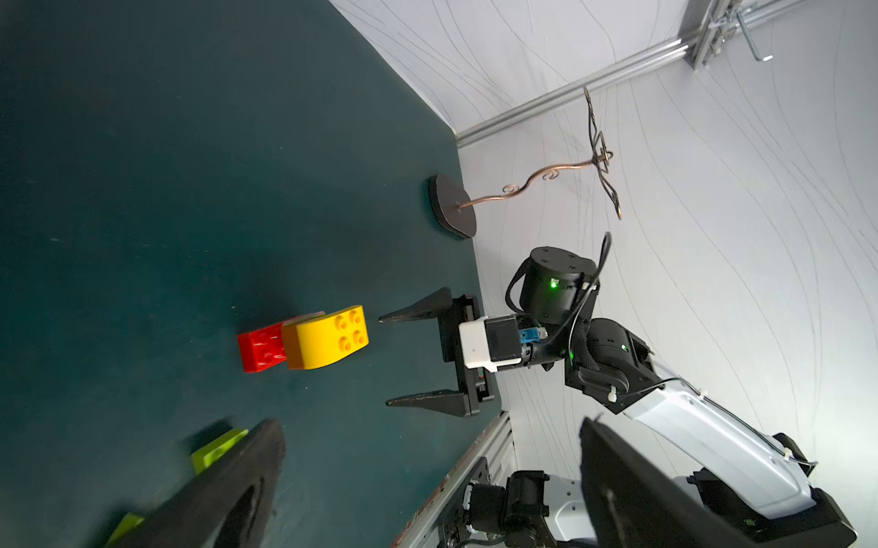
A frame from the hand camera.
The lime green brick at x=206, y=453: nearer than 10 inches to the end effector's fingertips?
yep
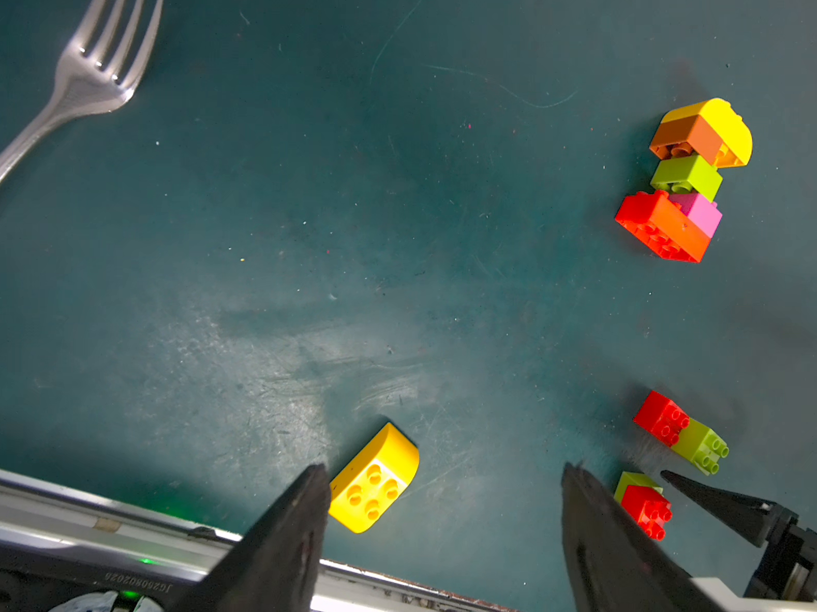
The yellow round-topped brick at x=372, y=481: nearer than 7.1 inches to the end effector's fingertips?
yep
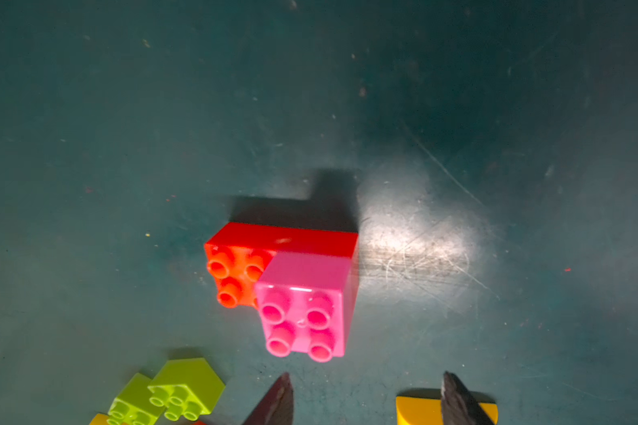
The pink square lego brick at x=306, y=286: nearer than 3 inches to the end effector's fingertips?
yep
